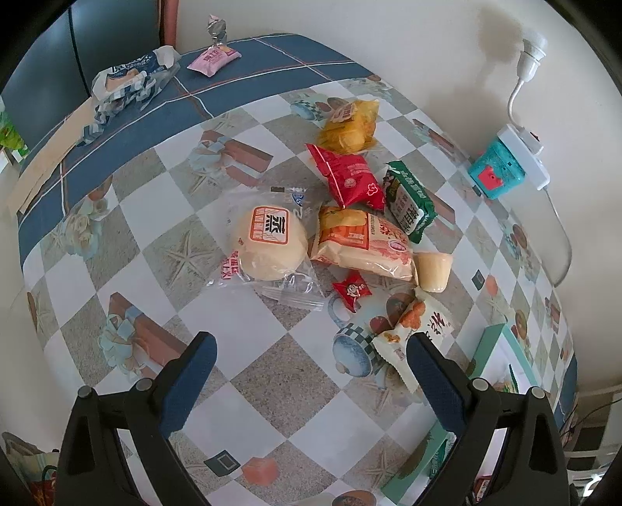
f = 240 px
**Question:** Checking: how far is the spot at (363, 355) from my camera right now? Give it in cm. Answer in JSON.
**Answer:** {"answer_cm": 19.2}

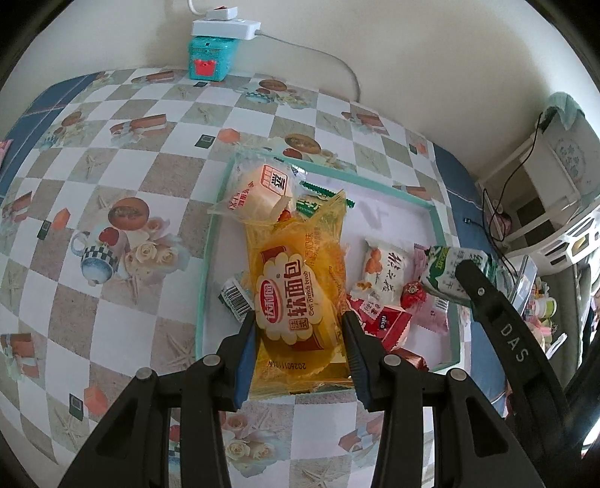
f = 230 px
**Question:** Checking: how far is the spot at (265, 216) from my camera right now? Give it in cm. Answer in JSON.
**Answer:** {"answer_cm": 18.2}

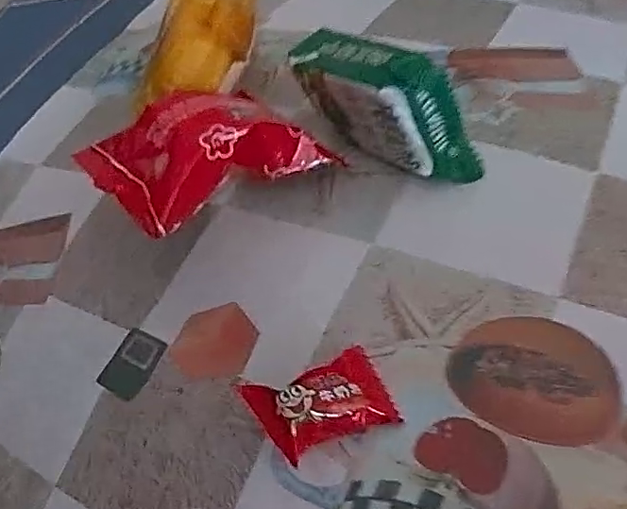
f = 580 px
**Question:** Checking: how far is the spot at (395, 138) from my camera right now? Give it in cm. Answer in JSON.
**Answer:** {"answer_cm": 20.0}

